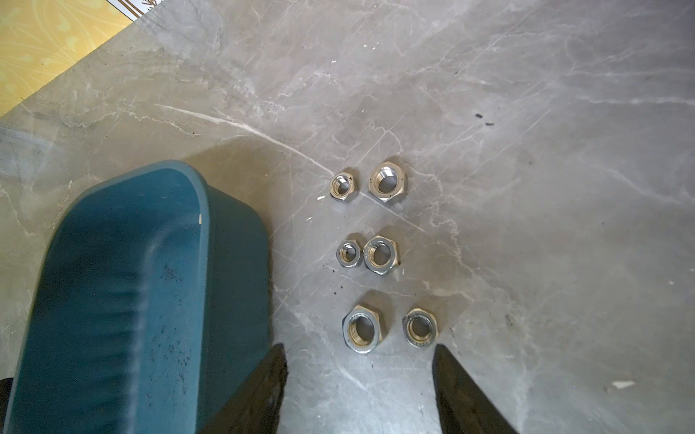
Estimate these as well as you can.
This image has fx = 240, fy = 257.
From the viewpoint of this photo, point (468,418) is 2.7 inches away.
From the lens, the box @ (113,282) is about 8.1 inches away.
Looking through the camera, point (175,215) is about 8.4 inches away.
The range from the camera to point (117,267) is 8.3 inches.
